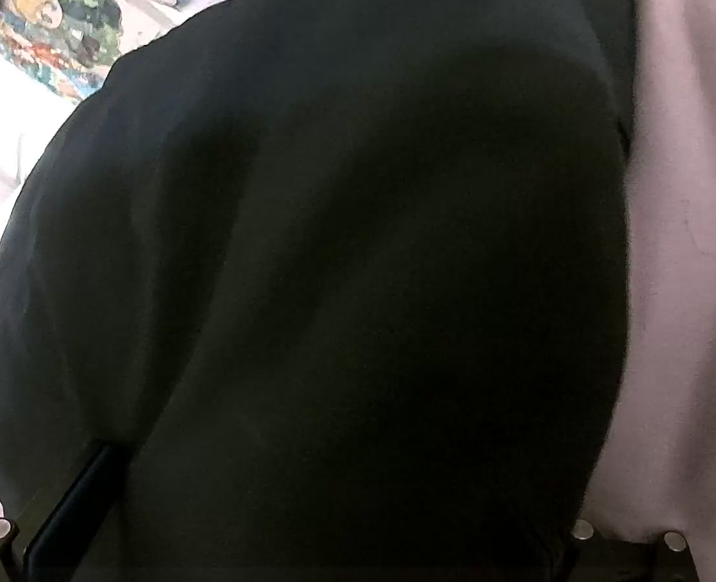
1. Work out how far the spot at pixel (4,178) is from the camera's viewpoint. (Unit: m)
1.443 metres
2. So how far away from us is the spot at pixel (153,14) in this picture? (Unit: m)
0.440 metres
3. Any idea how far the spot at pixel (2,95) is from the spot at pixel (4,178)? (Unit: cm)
105.2 centimetres
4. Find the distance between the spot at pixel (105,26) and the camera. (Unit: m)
0.470 metres
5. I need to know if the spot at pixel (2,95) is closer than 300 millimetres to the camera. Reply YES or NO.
NO
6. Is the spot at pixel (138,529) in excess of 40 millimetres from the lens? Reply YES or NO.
YES
